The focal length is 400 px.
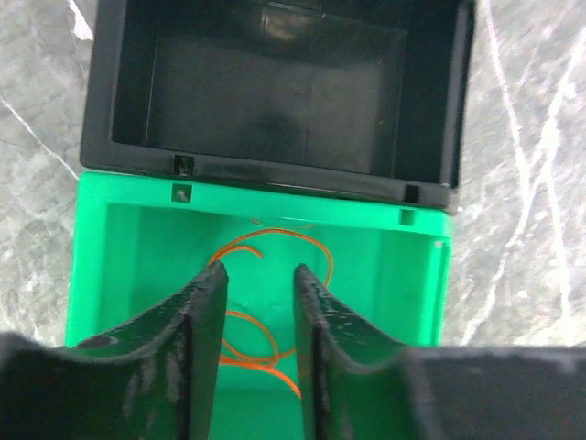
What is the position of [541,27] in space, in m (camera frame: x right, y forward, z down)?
(0.165, 0.268, -0.128)

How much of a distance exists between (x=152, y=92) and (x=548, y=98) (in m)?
0.254

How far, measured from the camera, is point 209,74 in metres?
0.215

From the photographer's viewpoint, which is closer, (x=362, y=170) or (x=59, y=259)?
(x=59, y=259)

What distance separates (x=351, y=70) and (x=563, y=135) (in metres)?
0.158

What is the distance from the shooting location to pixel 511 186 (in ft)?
0.874

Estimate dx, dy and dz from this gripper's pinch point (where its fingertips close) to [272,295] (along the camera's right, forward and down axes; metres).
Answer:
(0.001, 0.077, 0.025)

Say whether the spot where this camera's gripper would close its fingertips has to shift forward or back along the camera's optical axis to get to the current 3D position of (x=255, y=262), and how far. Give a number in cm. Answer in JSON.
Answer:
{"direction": "forward", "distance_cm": 7.4}

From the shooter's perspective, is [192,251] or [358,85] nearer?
[192,251]

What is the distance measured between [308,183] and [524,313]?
0.685 ft

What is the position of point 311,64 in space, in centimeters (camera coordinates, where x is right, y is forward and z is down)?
(1.1, 22.8, -8.9)

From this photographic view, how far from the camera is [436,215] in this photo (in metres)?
0.165

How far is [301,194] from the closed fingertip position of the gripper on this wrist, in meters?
0.033

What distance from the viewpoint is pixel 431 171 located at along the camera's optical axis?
210 mm

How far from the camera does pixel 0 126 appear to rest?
0.632 ft

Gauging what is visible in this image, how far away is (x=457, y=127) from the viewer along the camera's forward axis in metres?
0.214

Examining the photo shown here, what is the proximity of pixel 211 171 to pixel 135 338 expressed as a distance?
0.251 feet

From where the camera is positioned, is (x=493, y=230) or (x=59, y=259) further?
(x=493, y=230)

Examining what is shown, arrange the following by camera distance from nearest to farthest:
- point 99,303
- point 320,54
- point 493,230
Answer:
point 99,303, point 320,54, point 493,230

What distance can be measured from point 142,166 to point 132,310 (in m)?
0.104

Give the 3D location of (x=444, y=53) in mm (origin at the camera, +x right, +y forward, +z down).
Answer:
(78, 208, -86)

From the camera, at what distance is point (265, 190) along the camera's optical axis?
0.491ft

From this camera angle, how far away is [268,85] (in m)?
0.223

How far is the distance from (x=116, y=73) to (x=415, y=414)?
0.458ft

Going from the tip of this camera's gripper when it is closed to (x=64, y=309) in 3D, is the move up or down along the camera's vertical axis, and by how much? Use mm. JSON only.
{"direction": "down", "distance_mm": 29}

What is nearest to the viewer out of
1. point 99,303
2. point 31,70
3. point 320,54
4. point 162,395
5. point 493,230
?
point 162,395

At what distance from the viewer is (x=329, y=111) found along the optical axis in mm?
231
